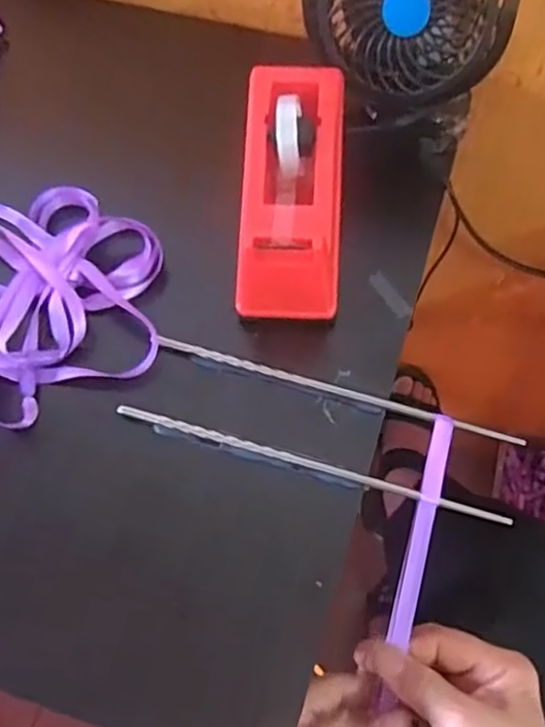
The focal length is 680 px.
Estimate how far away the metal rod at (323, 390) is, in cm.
39.5
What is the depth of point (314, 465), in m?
0.37
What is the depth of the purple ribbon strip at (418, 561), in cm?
37.5
